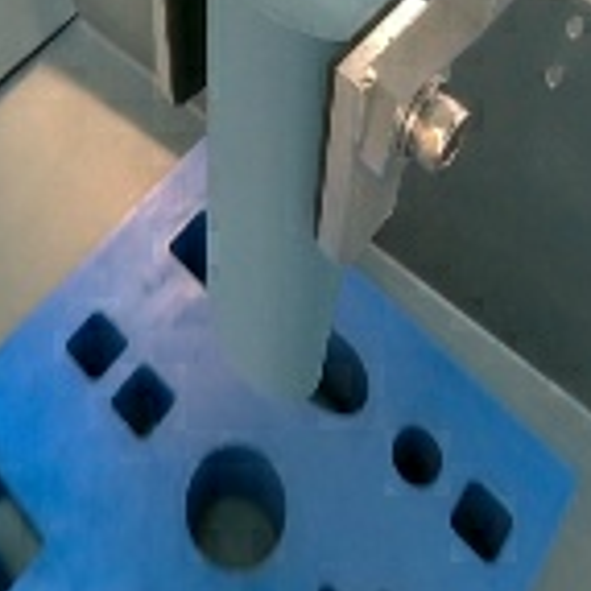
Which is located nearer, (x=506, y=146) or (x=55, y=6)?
(x=506, y=146)

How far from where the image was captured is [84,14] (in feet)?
1.514

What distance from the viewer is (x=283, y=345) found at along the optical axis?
0.169 m

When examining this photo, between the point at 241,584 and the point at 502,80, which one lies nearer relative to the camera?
the point at 241,584

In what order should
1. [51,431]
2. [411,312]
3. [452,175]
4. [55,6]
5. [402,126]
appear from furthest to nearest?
[55,6] → [411,312] → [452,175] → [51,431] → [402,126]

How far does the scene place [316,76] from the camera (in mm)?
119

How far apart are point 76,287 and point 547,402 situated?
0.848 ft

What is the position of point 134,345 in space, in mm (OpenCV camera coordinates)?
(-77, 18, 302)

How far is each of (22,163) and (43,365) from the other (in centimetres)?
15.5

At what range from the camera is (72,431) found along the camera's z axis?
28.1 cm

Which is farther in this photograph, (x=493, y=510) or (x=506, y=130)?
(x=506, y=130)

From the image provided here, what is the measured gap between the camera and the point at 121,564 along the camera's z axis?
26.0 cm

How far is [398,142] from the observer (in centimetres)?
11.1

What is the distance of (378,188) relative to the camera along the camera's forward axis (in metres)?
0.130

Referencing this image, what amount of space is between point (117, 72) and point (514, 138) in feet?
0.880

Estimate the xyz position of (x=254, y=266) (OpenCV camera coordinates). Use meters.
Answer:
(-0.010, -0.005, 0.152)

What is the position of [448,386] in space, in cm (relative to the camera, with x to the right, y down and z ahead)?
(7.1, 3.2, 31.1)

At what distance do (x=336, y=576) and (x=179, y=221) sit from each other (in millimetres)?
154

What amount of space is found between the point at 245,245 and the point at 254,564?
0.196 metres

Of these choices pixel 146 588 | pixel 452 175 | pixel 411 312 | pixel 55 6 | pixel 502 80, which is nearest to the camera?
pixel 146 588

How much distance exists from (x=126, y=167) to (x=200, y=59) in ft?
0.916

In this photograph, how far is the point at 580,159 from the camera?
0.323m

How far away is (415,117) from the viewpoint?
0.107 m
